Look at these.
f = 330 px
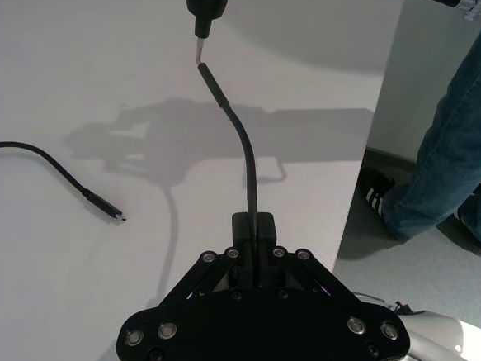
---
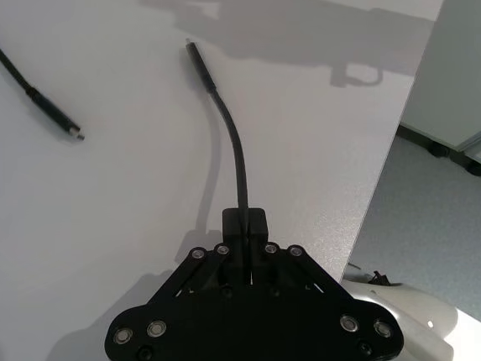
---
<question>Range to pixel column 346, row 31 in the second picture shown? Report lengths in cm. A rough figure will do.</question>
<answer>Roughly 25 cm.</answer>
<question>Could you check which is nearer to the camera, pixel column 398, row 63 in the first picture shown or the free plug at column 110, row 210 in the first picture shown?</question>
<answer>The free plug at column 110, row 210 in the first picture shown.</answer>
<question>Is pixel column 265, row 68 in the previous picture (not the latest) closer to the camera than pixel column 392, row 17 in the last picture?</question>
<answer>No.</answer>
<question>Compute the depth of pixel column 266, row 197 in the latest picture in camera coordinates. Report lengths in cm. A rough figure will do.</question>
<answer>Roughly 19 cm.</answer>
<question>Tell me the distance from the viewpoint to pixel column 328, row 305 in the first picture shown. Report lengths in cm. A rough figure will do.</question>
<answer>Roughly 12 cm.</answer>
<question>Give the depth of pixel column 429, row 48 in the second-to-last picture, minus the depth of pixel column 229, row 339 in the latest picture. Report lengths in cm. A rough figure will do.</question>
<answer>84 cm.</answer>
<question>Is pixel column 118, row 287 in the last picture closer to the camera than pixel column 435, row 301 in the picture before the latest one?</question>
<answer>Yes.</answer>
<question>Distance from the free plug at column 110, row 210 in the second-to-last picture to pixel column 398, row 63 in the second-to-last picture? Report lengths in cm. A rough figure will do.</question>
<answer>Roughly 104 cm.</answer>
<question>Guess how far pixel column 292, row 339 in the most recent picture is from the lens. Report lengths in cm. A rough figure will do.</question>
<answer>Roughly 10 cm.</answer>
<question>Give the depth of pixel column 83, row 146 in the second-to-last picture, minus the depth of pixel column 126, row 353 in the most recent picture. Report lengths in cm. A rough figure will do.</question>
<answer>20 cm.</answer>
